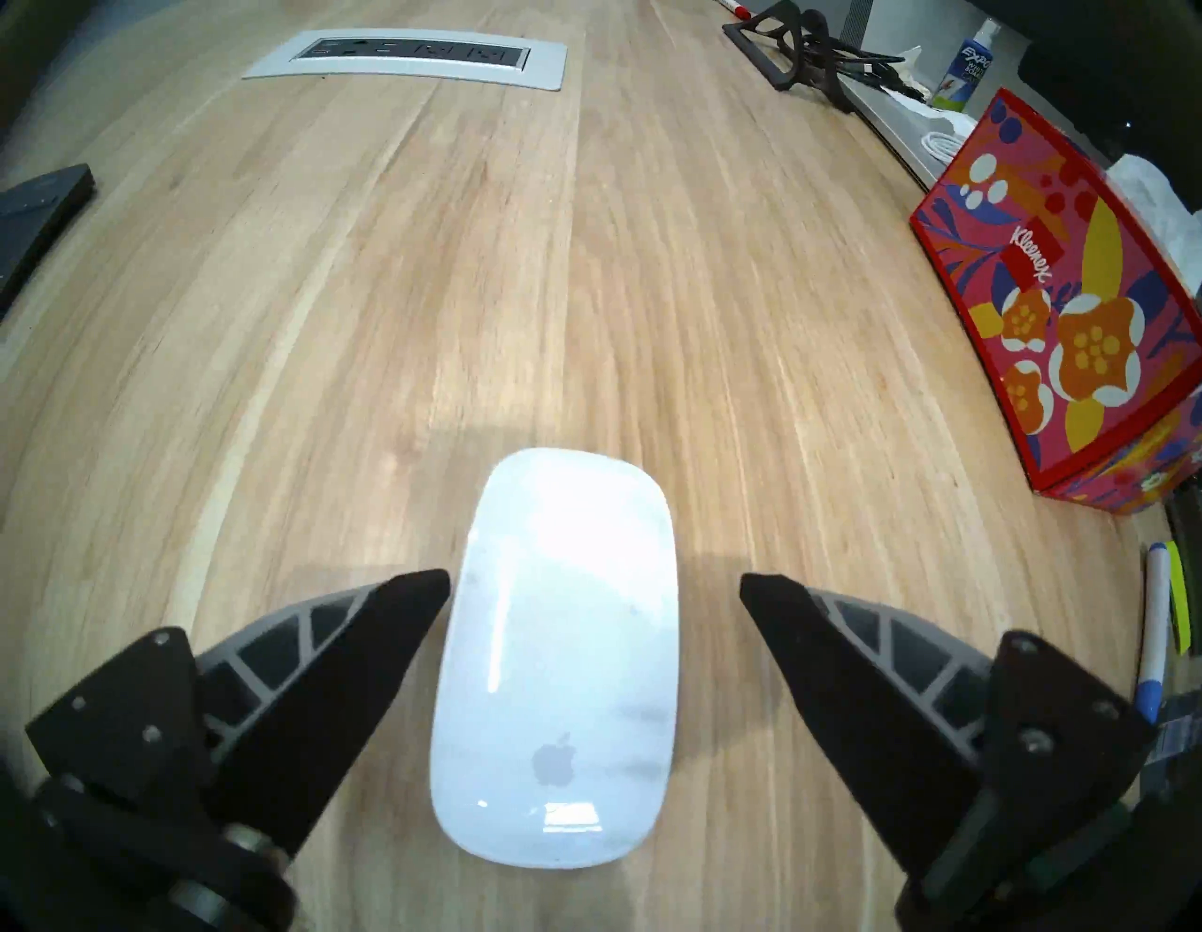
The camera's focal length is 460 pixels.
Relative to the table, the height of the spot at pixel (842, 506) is 0 mm.
